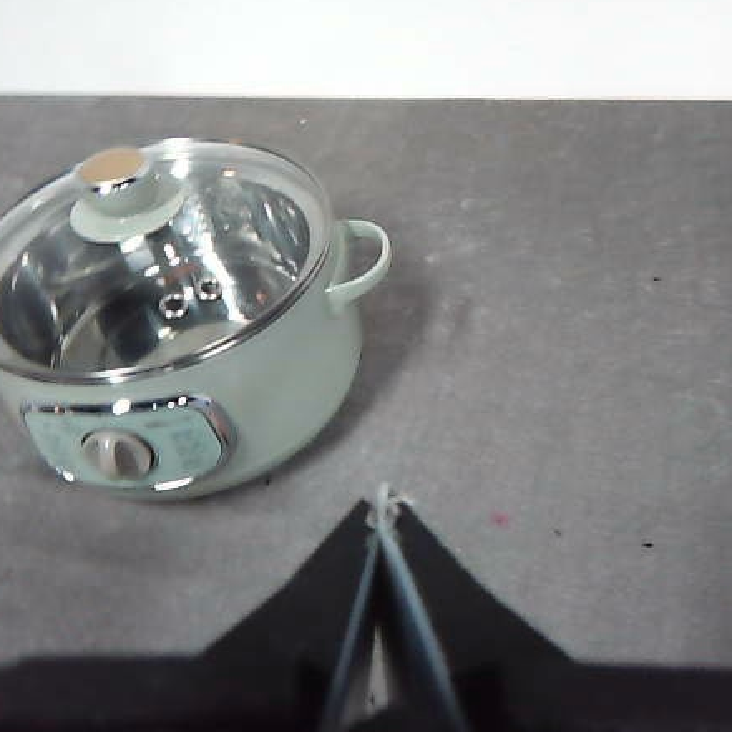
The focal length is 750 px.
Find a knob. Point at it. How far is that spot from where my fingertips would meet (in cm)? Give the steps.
Where the fingertips would meet: pixel (394, 551), depth: about 12.3 cm
Knob: pixel (115, 452), depth: about 41.6 cm
Forward = object depth - fingertip depth = 41.6 - 12.3 = 29.3 cm
Right of the fingertips: about -15.2 cm
Down from the fingertips: about 1.5 cm
Distance = sqrt(forward^2 + right^2 + down^2) = sqrt(29.3^2 + (-15.2)^2 + 1.5^2) = 33.0 cm
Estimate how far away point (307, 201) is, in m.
0.487
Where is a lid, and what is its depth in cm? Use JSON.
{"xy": [160, 253], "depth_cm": 53.3}
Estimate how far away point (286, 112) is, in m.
0.838
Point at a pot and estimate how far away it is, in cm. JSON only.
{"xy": [155, 311], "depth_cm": 54.6}
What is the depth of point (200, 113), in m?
0.856
